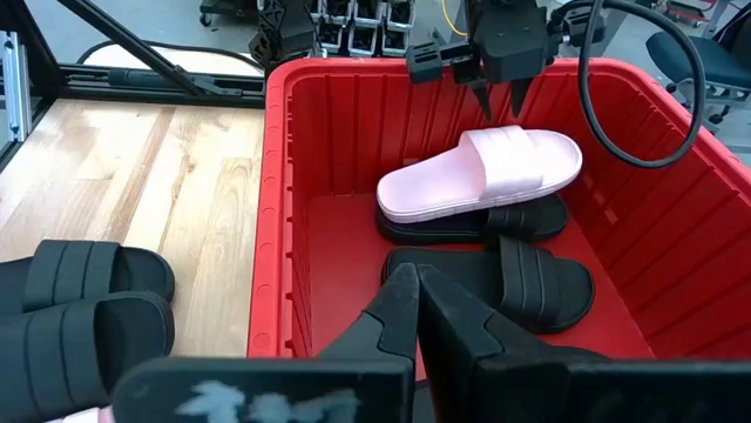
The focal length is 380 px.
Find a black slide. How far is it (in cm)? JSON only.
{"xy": [76, 342], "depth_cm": 31.2}
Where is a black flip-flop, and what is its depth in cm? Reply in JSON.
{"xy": [530, 221], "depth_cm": 49.3}
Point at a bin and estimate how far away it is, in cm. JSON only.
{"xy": [655, 234], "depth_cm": 42.9}
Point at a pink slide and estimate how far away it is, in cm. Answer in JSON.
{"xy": [509, 165], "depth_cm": 44.7}
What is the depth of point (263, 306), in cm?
23.1
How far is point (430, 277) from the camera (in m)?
0.09
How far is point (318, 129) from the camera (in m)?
0.46
